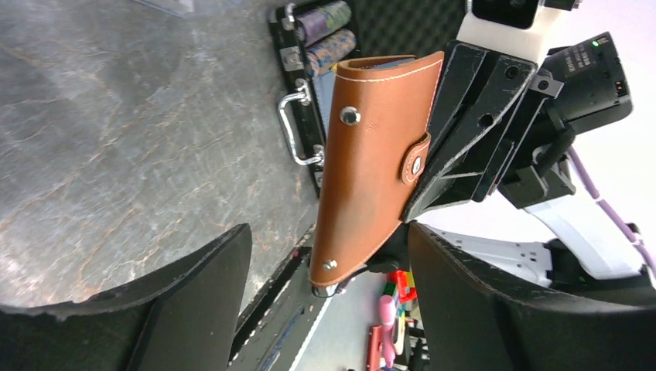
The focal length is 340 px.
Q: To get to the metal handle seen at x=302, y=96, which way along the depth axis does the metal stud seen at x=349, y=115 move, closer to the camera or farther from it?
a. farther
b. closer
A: a
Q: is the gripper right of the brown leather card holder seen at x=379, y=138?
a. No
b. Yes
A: a
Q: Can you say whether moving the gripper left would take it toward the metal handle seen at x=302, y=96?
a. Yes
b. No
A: a
